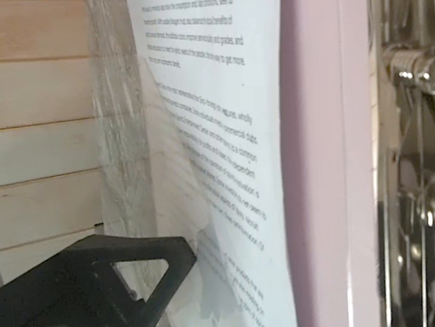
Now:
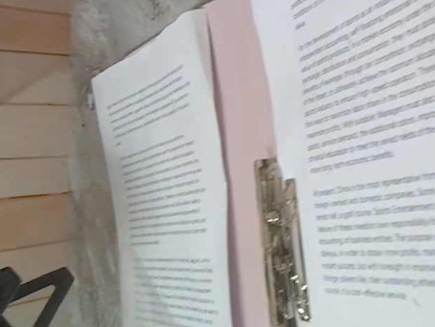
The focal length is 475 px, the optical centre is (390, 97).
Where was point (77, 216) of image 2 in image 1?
[93, 29]
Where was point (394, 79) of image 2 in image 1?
out of view
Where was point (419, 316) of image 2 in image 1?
out of view
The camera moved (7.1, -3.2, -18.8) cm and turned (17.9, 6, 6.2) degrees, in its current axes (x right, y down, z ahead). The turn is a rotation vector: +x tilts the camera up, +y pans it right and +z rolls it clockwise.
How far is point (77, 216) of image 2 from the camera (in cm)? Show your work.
Same point in image 1: (93, 29)
Lens distortion: small, but non-square pixels can throw off triangulation
Depth ≈ 58.7 cm
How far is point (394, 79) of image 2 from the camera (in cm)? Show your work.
Same point in image 1: out of view, so can't triangulate
Depth ≈ 20.5 cm
